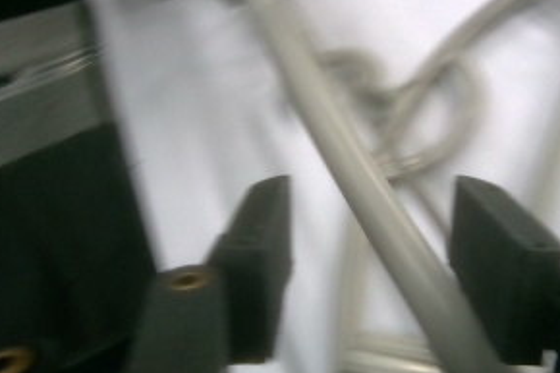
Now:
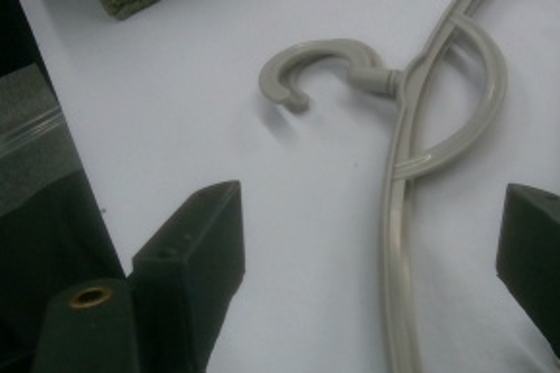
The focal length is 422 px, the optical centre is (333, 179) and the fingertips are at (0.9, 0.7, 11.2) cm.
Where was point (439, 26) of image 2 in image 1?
[436, 55]
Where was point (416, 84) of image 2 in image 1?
[408, 101]
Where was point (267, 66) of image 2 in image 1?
[286, 70]
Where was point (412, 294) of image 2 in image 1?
[367, 273]
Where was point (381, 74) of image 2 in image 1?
[380, 90]
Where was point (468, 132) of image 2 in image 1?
[444, 146]
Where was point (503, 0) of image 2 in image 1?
[496, 39]
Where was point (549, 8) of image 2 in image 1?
[533, 52]
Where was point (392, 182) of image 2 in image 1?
[373, 180]
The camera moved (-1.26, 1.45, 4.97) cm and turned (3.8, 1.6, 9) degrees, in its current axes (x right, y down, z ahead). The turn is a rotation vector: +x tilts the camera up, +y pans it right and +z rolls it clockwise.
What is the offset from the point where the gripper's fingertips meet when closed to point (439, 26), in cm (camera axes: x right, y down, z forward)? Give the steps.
Match in image 1: (436, 55)
Lens distortion: small
Without the rotation = (436, 55) rotated by (-3.8, -1.6, -9) degrees = (404, 72)
Parallax in y = 72 - 26 = 46 px
Pixels from centre = 72 - 179 = -107 px
Depth = (focal length * move down - pixels from centre * move ahead) / parallax = (422 * 1.45 - (-107) * 4.97) / 46 = (611.9 - (-531.79)) / 46 = 1143.69 / 46 = 24.9 cm
Right of the camera = (x - centre x) * depth / focal length = (439 - 333) * 24.9 / 422 = 6.3 cm
Down from the camera = (y - centre y) * depth / focal length = (26 - 179) * 24.9 / 422 = -9.0 cm
From the fingertips = (right, down, depth) - fingertips = (6.3, -9.0, 24.9) - (0.9, 0.7, 11.2) = (5.4, -9.7, 13.7) cm
Would the fingertips close on that exact spot? no
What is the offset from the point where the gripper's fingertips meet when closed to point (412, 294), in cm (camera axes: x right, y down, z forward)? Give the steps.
Match in image 1: (367, 273)
Lens distortion: small
Without the rotation = (367, 273) rotated by (-3.8, -1.6, -9) degrees = (372, 297)
Parallax in x = 372 - 412 = -40 px
Pixels from centre = 372 - 333 = 39 px
Depth = (focal length * move right - pixels from centre * move ahead) / parallax = (422 * (-1.26) - 39 * 4.97) / (-40) = (-531.72 - 193.83) / (-40) = -725.55 / (-40) = 18.1 cm
Right of the camera = (x - centre x) * depth / focal length = (412 - 333) * 18.1 / 422 = 3.4 cm
Down from the camera = (y - centre y) * depth / focal length = (294 - 179) * 18.1 / 422 = 4.9 cm
From the fingertips = (right, down, depth) - fingertips = (3.4, 4.9, 18.1) - (0.9, 0.7, 11.2) = (2.5, 4.2, 6.9) cm
Would the fingertips close on that exact spot? no
